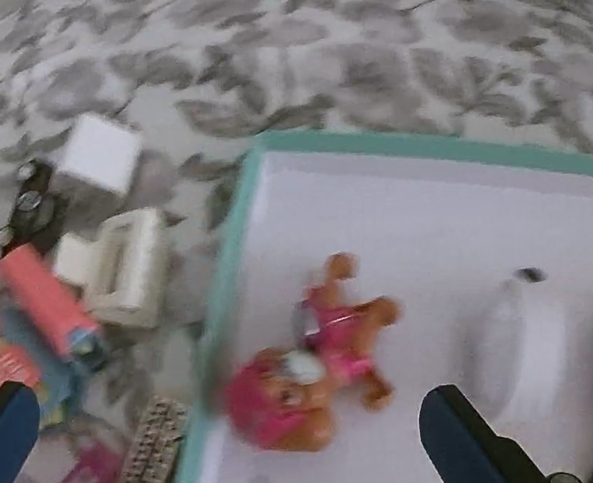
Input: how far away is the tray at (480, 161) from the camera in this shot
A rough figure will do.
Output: approx. 213 mm
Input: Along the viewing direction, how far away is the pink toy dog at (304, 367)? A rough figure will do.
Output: approx. 160 mm
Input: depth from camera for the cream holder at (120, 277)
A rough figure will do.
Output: approx. 193 mm
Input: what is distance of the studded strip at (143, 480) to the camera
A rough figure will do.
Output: approx. 162 mm
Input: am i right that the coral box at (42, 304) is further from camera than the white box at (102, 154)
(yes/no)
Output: no
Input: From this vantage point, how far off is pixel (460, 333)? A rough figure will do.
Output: approx. 194 mm
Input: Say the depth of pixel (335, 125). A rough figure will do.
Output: approx. 259 mm
